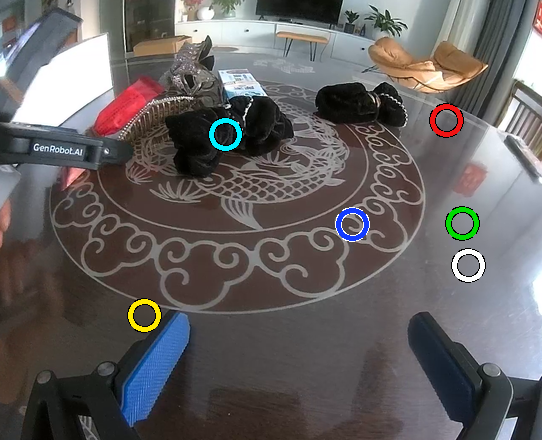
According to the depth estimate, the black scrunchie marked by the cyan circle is 7.7 inches from the camera.
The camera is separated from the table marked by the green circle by 7.7 inches.
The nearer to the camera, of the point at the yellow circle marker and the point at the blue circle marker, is the point at the yellow circle marker.
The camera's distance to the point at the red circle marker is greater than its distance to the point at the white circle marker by 8.9 inches.
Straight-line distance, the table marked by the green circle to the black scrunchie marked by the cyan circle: 8.8 inches.
